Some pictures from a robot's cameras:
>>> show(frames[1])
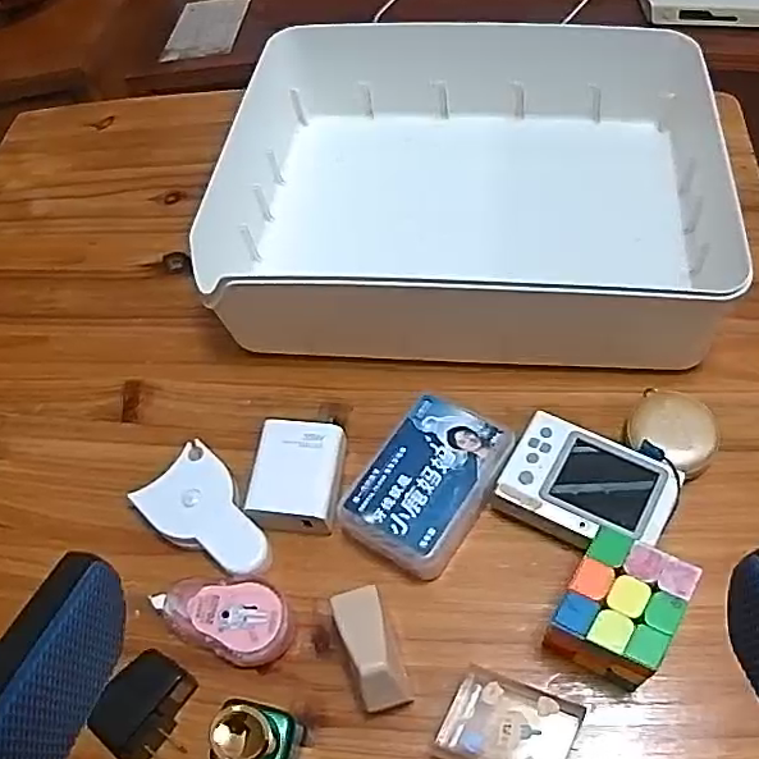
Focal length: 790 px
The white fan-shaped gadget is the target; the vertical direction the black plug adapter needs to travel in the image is up.
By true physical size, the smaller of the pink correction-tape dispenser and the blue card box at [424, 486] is the pink correction-tape dispenser.
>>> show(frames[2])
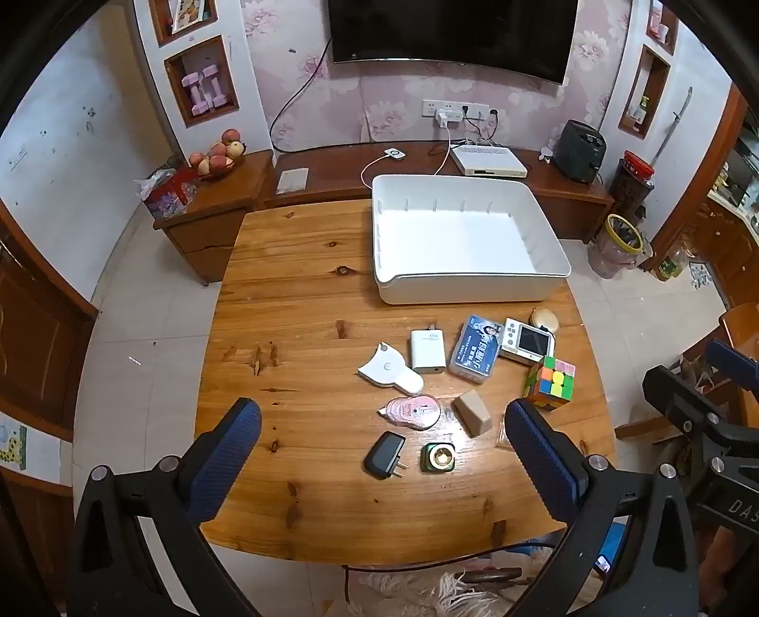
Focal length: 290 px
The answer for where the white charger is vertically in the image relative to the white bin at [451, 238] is down.
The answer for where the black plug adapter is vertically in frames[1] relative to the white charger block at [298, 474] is down.
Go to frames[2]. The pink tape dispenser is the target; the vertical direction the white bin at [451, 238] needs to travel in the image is down.
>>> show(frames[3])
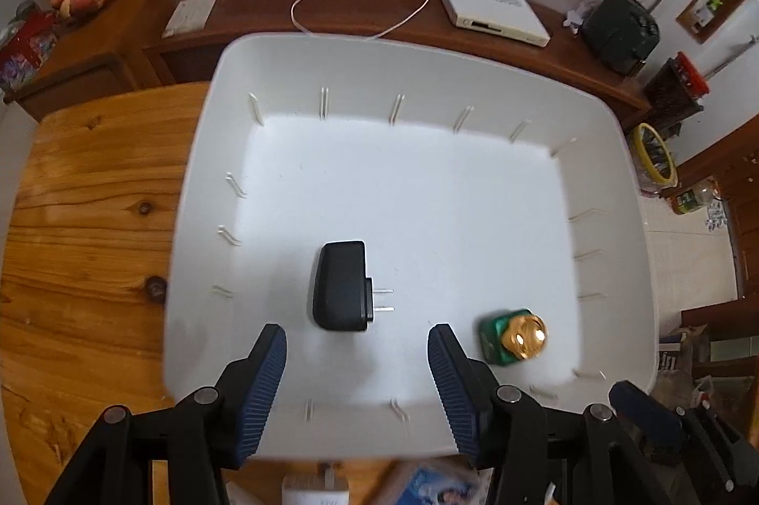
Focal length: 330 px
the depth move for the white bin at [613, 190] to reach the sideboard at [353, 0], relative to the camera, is farther
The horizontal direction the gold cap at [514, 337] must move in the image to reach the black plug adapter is left.
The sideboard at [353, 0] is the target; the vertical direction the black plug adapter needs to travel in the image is up.
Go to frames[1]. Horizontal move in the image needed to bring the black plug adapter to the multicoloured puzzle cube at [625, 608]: right.
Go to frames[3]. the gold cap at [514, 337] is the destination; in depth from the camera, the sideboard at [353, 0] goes closer
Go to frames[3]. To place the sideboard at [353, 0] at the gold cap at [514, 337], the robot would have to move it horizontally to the right in the image.
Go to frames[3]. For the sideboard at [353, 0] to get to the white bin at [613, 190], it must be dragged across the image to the right.
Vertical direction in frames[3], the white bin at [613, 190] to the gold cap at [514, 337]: down.
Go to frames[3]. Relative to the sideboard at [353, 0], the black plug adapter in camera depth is closer.
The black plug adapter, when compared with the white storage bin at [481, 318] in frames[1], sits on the left.
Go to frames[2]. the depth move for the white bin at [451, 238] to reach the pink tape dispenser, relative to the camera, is closer
